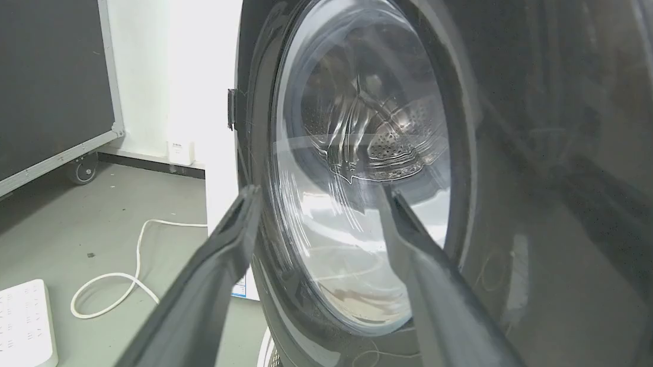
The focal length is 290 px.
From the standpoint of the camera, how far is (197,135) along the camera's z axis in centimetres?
108.3

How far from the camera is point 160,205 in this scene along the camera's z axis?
0.976 meters

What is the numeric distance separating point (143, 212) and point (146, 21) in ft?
2.070

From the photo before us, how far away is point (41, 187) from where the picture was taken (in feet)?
3.243

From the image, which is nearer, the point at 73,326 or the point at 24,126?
the point at 73,326

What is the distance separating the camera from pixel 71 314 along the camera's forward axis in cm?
60.3

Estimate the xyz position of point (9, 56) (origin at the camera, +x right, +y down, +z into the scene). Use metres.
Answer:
(-0.792, -0.318, 0.665)

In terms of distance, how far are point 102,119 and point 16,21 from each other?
1.266ft

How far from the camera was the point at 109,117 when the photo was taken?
1.029 meters

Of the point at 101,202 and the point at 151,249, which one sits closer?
the point at 151,249

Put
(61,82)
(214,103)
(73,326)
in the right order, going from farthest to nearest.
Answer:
(61,82) → (73,326) → (214,103)

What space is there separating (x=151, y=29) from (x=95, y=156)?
1.681 ft

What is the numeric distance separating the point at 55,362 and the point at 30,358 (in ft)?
0.135

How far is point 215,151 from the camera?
499 millimetres

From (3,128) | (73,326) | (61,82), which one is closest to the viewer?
(73,326)

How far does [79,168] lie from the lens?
1.001 metres

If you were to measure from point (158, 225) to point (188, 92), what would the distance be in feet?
1.551

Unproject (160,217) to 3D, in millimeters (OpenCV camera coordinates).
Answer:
(-532, 110, 925)

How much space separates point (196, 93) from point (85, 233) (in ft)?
1.817

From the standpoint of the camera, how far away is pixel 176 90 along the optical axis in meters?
1.015

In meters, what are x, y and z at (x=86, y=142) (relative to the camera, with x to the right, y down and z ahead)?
(-0.815, -0.139, 0.953)

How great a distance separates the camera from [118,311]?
0.624m

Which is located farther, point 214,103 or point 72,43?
point 72,43
